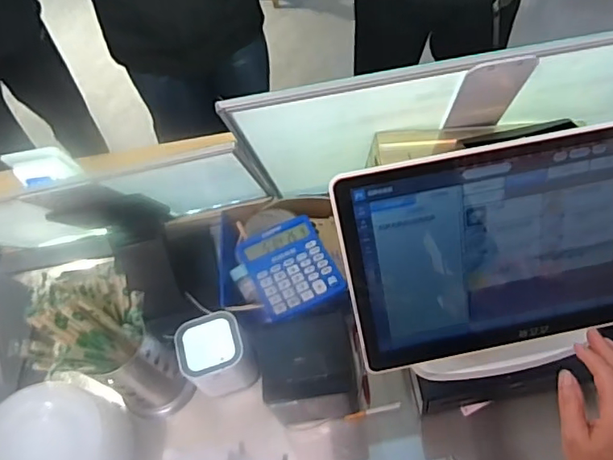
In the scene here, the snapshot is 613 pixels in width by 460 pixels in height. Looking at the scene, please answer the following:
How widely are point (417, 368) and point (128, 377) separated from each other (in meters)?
0.401

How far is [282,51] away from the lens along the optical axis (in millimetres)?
2562

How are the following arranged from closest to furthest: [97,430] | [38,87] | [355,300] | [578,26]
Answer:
[355,300], [97,430], [38,87], [578,26]

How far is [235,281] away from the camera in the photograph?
85.4cm

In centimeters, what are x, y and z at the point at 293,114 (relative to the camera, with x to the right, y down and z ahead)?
(-1.0, -12.5, 60.7)

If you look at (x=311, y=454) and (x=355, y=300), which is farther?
(x=311, y=454)

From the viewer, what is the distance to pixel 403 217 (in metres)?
0.488

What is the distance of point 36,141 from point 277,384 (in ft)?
4.154

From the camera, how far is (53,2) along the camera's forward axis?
2.524 meters

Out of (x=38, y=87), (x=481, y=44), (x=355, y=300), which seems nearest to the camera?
(x=355, y=300)

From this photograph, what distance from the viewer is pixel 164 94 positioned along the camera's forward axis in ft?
5.131

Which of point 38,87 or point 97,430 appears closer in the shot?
point 97,430

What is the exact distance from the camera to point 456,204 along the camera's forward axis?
0.482m

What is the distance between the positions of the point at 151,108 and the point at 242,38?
0.347m

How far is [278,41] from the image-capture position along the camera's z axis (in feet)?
8.290

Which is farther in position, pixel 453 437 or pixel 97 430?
pixel 453 437

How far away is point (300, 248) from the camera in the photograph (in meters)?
0.824

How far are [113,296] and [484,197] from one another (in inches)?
18.94

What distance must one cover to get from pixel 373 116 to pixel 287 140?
4.86 inches

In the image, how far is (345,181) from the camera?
0.470 metres

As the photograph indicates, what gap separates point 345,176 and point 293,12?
7.095 ft

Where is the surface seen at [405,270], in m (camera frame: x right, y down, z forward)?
(0.100, 0.041, 0.514)

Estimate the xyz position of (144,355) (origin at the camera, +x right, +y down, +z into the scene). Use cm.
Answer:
(-20.8, 16.7, 71.5)
